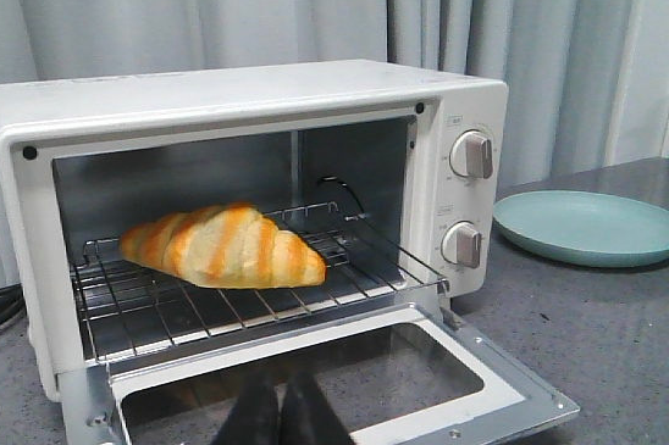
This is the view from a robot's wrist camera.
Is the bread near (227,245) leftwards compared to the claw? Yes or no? Yes.
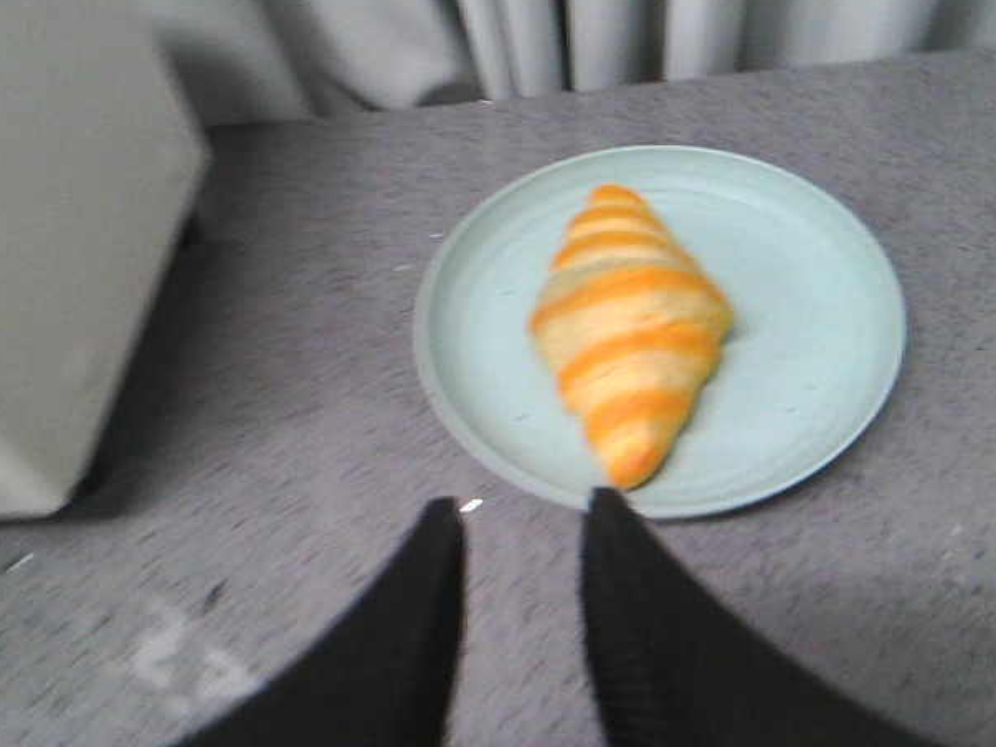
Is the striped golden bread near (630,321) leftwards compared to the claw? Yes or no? No.
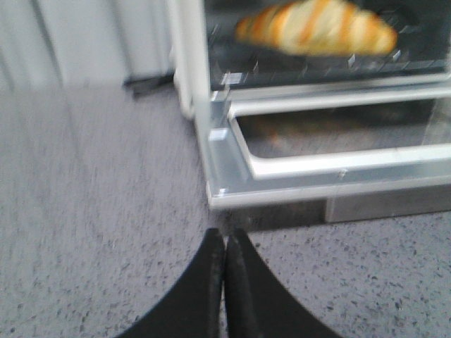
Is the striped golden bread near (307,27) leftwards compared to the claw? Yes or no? No.
